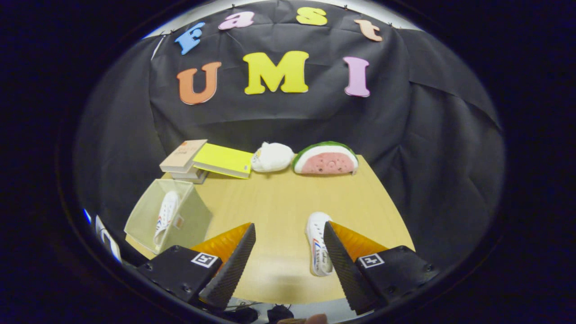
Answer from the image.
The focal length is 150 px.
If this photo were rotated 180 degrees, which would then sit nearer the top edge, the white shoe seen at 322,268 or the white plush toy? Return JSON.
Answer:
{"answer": "the white shoe"}
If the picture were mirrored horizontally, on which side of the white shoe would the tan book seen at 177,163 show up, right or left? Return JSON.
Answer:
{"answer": "right"}
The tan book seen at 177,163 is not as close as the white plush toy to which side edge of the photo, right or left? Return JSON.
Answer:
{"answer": "right"}
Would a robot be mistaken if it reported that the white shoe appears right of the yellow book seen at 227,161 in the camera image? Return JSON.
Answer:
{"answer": "no"}
